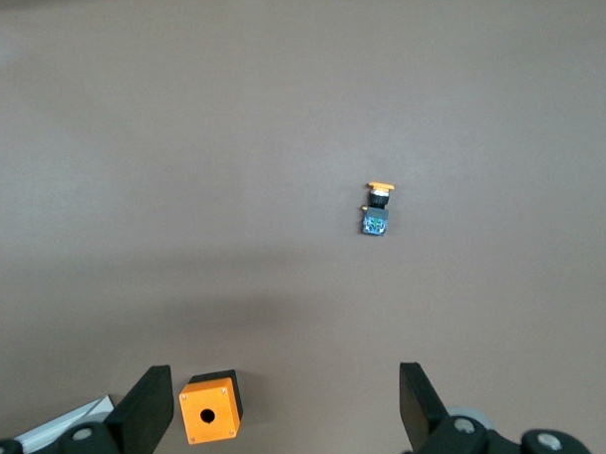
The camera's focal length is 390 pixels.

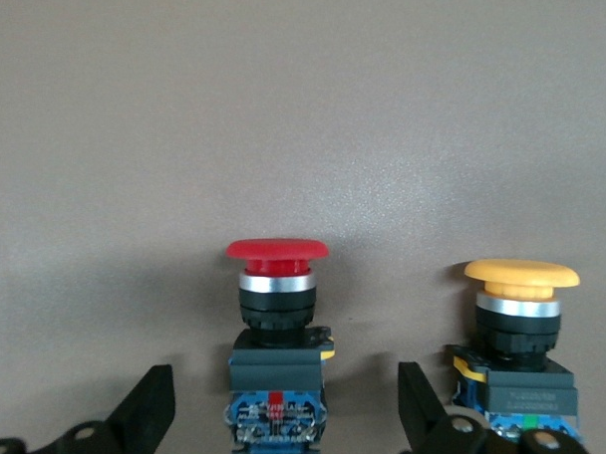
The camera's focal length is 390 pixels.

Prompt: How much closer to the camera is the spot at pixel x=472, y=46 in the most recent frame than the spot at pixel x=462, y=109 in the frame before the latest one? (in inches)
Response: 16.5 in

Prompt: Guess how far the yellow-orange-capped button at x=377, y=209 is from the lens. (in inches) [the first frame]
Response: 22.3 in

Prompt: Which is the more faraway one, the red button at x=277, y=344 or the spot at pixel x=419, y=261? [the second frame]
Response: the spot at pixel x=419, y=261

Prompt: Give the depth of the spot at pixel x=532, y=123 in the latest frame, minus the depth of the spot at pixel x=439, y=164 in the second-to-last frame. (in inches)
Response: -16.7 in

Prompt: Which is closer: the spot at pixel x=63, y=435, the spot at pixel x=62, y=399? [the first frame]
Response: the spot at pixel x=63, y=435

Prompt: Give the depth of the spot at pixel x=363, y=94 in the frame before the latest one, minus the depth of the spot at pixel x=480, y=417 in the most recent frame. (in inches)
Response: 17.8 in

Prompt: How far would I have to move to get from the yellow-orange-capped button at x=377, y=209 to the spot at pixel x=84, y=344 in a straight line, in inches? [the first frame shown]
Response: 20.1 in

